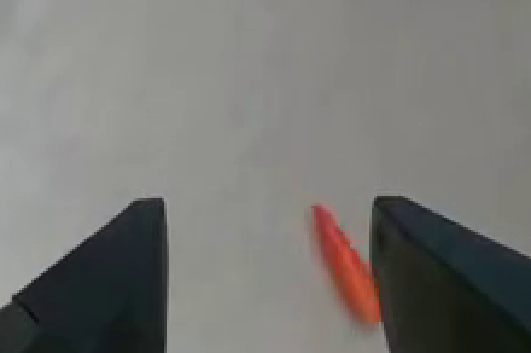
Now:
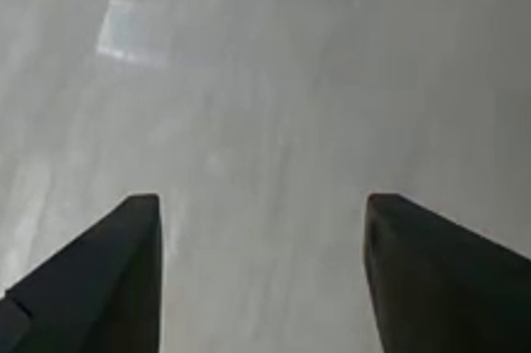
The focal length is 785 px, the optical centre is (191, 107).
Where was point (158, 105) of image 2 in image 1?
out of view
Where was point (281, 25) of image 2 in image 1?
out of view
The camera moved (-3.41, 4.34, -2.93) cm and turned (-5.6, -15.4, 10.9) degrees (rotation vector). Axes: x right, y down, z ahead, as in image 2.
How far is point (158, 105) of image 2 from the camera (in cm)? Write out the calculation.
Same point in image 1: out of view, so can't triangulate
Estimated depth: about 32.8 cm
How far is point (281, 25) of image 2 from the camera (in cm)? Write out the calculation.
Same point in image 1: out of view, so can't triangulate
Estimated depth: about 35.4 cm
